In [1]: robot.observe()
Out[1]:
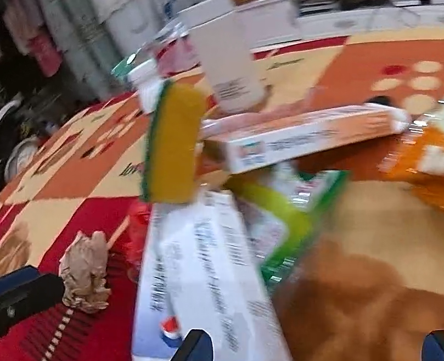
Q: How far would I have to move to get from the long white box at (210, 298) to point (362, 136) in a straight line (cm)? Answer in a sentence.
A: Taking depth into account, the long white box at (210, 298) and point (362, 136) are 15.8 centimeters apart.
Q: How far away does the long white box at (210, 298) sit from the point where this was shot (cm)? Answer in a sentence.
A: The long white box at (210, 298) is at a depth of 15.7 centimeters.
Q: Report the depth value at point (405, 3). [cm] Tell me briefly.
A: Along the camera's viewing axis, point (405, 3) is 137.5 centimeters out.
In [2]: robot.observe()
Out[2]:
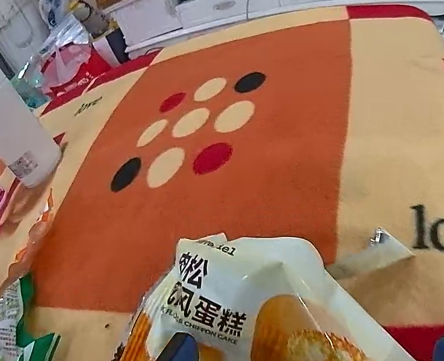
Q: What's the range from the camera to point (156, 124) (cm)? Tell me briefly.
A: Point (156, 124) lies at roughly 32.0 centimeters from the camera.
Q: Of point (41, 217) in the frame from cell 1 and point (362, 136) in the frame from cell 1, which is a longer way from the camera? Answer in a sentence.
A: Seen from the camera, of point (41, 217) in the frame from cell 1 and point (362, 136) in the frame from cell 1 the further one is point (41, 217) in the frame from cell 1.
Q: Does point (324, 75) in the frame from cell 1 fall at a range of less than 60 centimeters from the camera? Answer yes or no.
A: yes
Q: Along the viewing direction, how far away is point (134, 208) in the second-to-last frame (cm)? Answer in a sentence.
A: Point (134, 208) in the second-to-last frame appears at a camera distance of 27.1 centimeters.
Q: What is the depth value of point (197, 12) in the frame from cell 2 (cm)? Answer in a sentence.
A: The estimated depth of point (197, 12) in the frame from cell 2 from the camera is 166.6 centimeters.
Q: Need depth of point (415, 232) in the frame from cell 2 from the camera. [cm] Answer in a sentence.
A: Point (415, 232) in the frame from cell 2 lies at roughly 14.4 centimeters from the camera.
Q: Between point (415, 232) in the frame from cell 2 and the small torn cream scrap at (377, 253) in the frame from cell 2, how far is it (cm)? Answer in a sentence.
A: Taking depth into account, the small torn cream scrap at (377, 253) in the frame from cell 2 and point (415, 232) in the frame from cell 2 are 2.4 centimeters apart.
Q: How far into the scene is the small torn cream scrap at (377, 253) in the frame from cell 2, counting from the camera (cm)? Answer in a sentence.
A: The picture puts the small torn cream scrap at (377, 253) in the frame from cell 2 at a depth of 14.2 centimeters.
